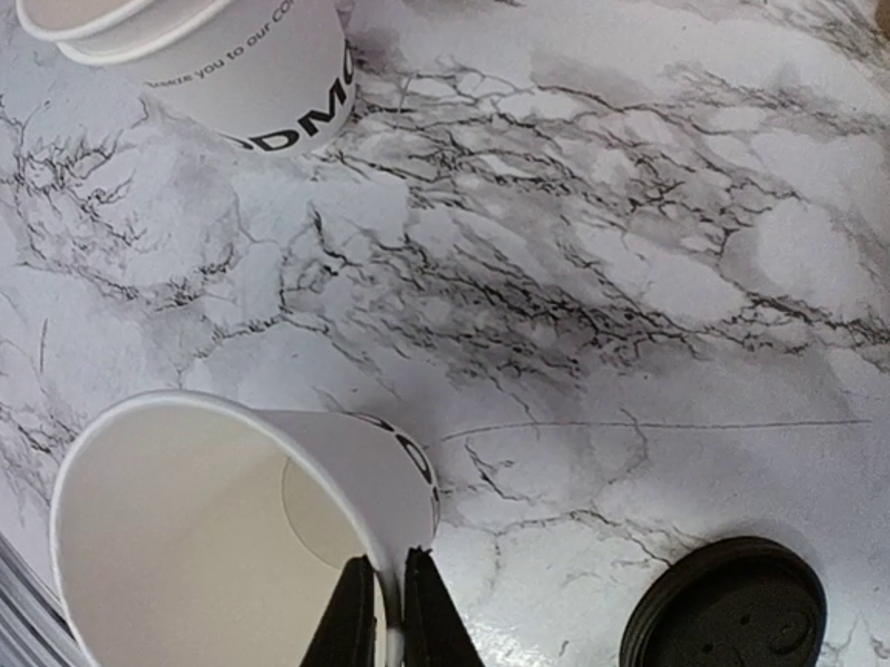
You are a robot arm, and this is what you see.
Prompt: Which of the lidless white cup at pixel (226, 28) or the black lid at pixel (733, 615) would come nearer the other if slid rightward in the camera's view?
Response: the lidless white cup

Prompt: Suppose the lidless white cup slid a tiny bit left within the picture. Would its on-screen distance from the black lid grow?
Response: yes

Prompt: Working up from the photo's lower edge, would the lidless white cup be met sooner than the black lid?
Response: no

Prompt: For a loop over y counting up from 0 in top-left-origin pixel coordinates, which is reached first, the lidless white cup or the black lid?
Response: the lidless white cup

